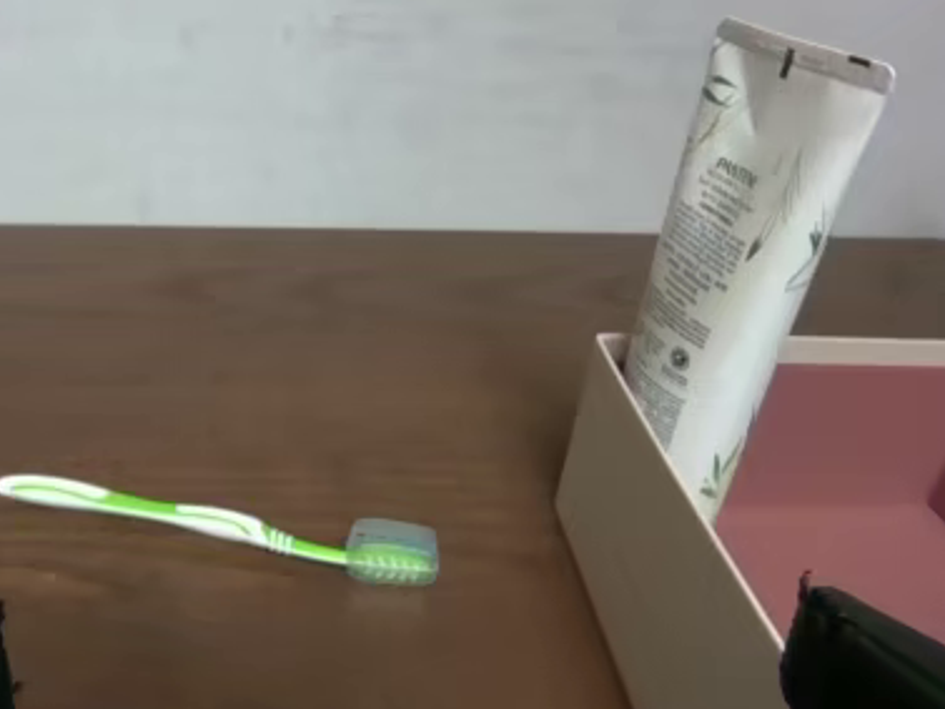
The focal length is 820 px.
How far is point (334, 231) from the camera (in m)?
0.62
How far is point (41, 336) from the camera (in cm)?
46.1
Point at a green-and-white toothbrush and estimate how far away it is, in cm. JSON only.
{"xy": [389, 557], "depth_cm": 31.9}
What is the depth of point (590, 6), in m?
0.56
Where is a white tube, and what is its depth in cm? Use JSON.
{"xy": [790, 96], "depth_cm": 23.8}
